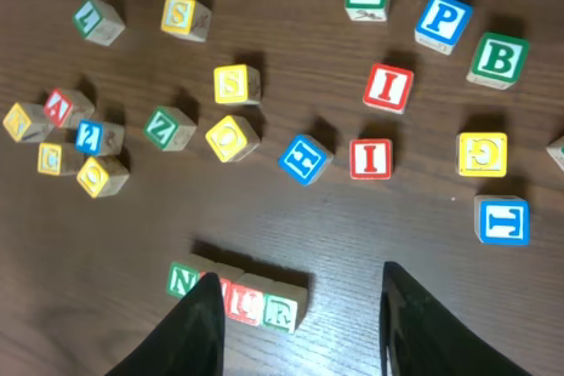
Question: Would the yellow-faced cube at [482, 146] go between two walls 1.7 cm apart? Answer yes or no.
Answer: no

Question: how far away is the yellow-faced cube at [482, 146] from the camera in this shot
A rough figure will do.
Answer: 11 in

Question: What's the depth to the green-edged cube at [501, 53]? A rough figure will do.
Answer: 10 in

